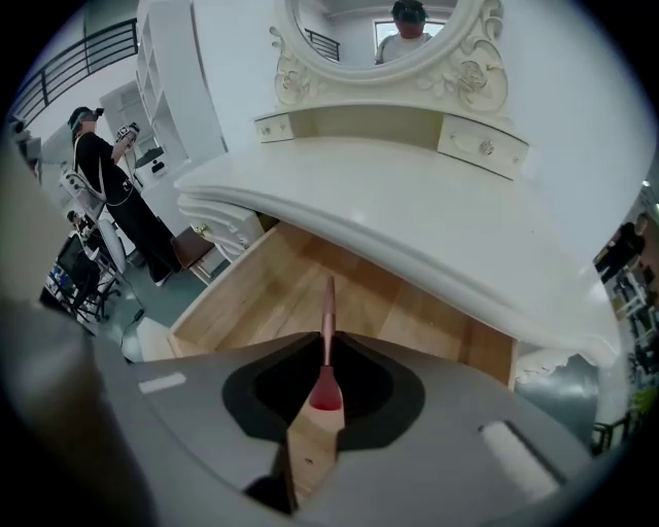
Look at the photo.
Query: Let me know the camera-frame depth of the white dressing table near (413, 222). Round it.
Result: roughly 12 centimeters
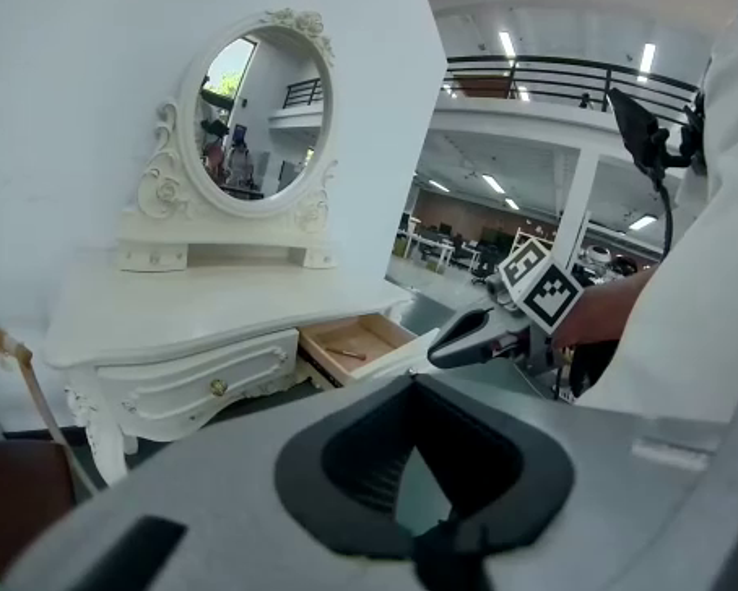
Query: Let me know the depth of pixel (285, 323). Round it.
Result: roughly 58 centimeters
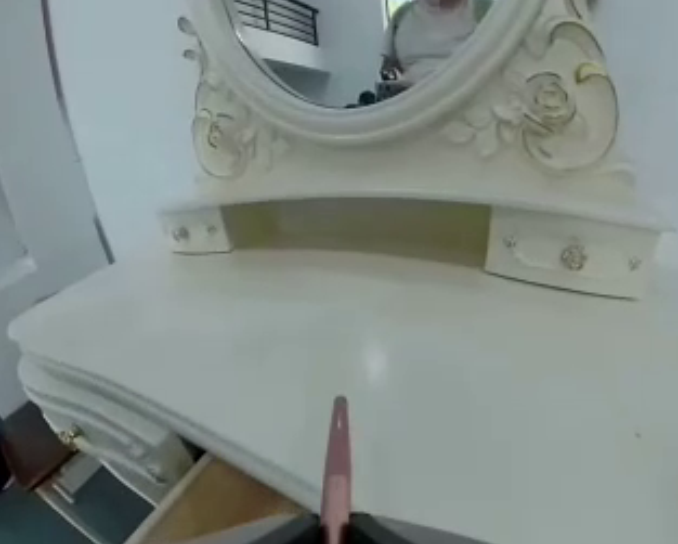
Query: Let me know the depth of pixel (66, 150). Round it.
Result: roughly 91 centimeters
